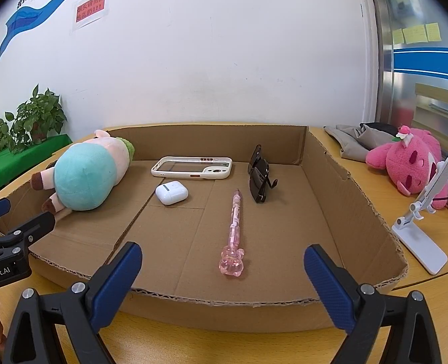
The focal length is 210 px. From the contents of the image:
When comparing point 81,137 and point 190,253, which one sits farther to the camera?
point 81,137

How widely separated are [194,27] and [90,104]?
0.69 m

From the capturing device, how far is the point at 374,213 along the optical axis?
135mm

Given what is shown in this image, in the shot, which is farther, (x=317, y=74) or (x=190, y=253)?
(x=317, y=74)

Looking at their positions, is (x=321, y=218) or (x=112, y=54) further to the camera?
(x=112, y=54)

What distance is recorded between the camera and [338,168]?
220mm

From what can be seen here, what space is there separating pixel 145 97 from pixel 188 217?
81.4 cm

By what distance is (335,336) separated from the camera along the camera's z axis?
0.11 metres

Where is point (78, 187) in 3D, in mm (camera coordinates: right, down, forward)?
(-194, 7, 225)

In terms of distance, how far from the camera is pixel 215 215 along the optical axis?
26.7cm

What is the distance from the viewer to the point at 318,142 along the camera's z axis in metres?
0.29

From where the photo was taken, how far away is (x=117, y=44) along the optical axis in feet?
2.42

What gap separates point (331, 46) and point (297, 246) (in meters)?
0.87

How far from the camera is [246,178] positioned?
14.04 inches

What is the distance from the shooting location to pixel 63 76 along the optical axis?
823 mm

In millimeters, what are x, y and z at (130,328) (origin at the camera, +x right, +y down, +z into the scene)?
(-79, 124, 127)

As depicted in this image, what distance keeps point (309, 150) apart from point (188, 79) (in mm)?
676
